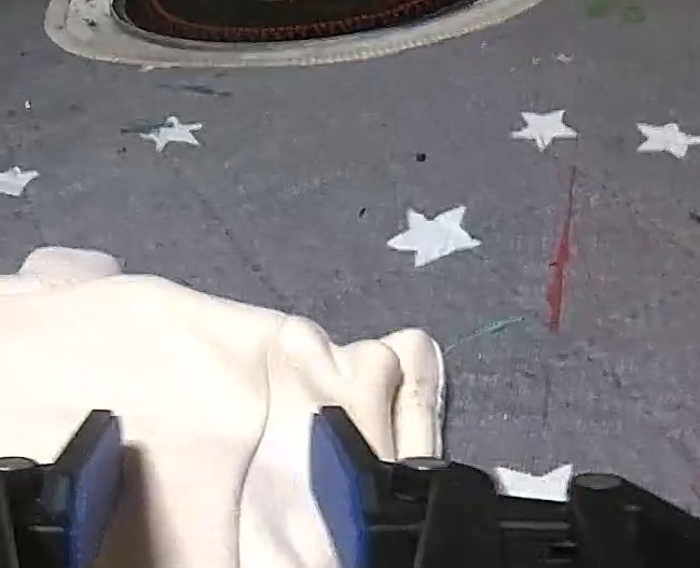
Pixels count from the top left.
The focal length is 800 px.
> Length of the straight line joining pixel (101, 140) and pixel (220, 14) (m)?
about 0.139m
> Is pixel (101, 140) nearer the camera than pixel (220, 14) is? Write 1 for yes and 0 for no.
1
> Please compute the straight-line distance between pixel (283, 83) and pixel (198, 31). Answer in m.
about 0.092m
> Estimate the camera's range to pixel (461, 7). Answer in m.
about 0.384m
> What's nearer the camera in this picture, pixel (133, 553) or pixel (64, 164)?
pixel (133, 553)
